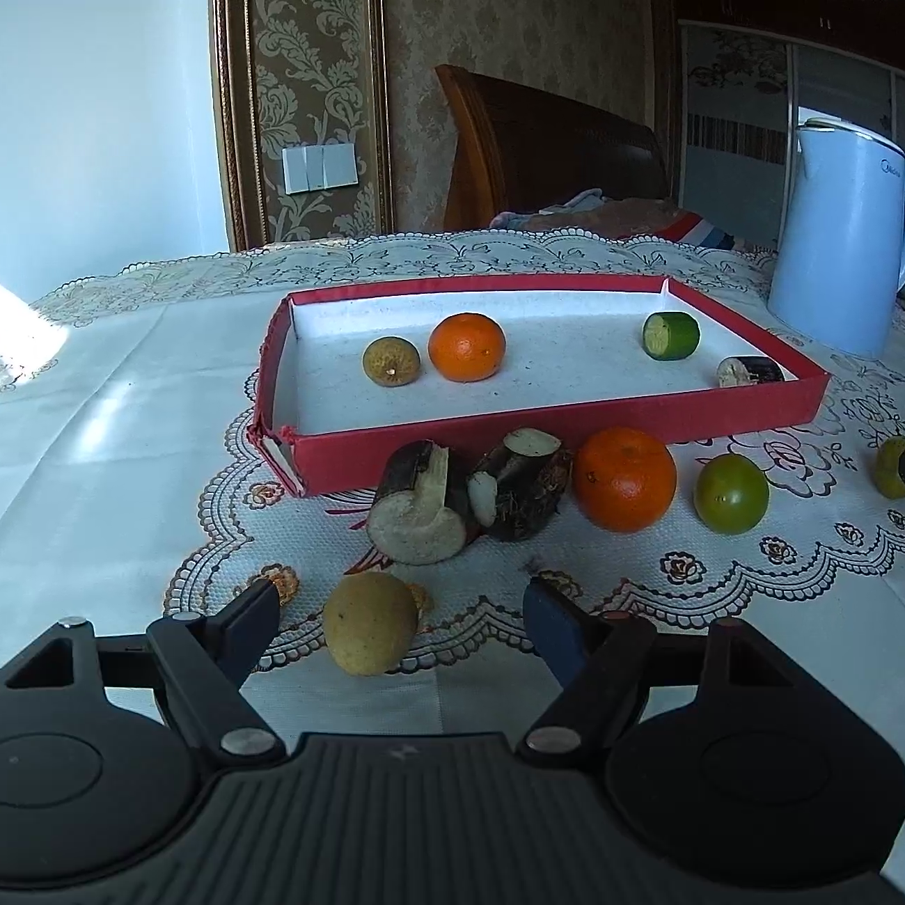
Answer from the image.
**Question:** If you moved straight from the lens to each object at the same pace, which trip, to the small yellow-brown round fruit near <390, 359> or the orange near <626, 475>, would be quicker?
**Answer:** the orange

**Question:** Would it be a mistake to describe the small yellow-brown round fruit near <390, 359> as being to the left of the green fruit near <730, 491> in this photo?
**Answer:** no

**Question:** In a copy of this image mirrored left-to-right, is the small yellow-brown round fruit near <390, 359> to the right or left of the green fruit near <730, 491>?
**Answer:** right

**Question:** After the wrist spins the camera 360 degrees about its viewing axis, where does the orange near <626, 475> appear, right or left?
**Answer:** right

